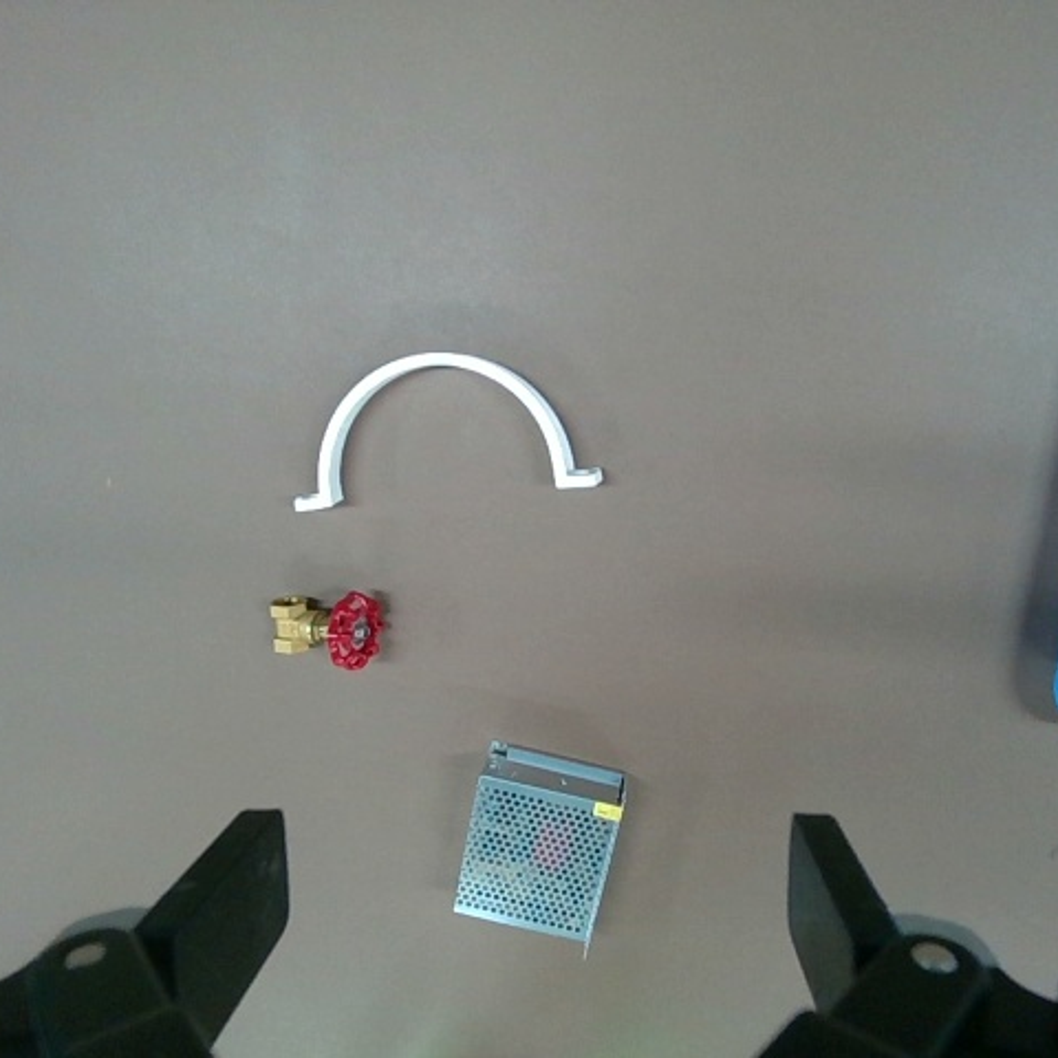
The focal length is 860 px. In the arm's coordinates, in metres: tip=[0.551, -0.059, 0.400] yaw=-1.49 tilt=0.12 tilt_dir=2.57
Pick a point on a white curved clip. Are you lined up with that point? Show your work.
White curved clip: pixel (336, 435)
Going straight down, the gripper lands at: (618, 521)
Gap right in the picture ~ -0.178 m
Gap up in the picture ~ 0.062 m
Picture right, in the arm's axes = (cos(yaw), sin(yaw)) = (cos(-1.49), sin(-1.49)) = (0.081, -0.997)
Picture up, in the arm's axes = (-sin(yaw), cos(yaw)) = (0.997, 0.081)
Move = gap right * picture right + gap up * picture up = -0.178 * (0.081, -0.997) + 0.062 * (0.997, 0.081) = (0.047, 0.182) m
Goal = tip + move = (0.551, -0.059) + (0.047, 0.182) = (0.598, 0.123) m
Length of the move = sqrt(0.047**2 + 0.182**2) = 0.188 m
Lined up (within 0.02 m)? 0.188 >= 0.02, so no
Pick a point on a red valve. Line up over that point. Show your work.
Red valve: pixel (355, 618)
Going straight down, the gripper lands at: (618, 521)
Gap right in the picture ~ -0.172 m
Gap up in the picture ~ -0.057 m
Picture right, in the arm's axes = (cos(yaw), sin(yaw)) = (cos(-1.49), sin(-1.49)) = (0.081, -0.997)
Picture up, in the arm's axes = (-sin(yaw), cos(yaw)) = (0.997, 0.081)
Move = gap right * picture right + gap up * picture up = -0.172 * (0.081, -0.997) + (-0.057) * (0.997, 0.081) = (-0.071, 0.167) m
Goal = tip + move = (0.551, -0.059) + (-0.071, 0.167) = (0.480, 0.108) m
Length of the move = sqrt((-0.071)**2 + 0.167**2) = 0.181 m
Already lined up (within 0.02 m)? 0.181 >= 0.02, so no
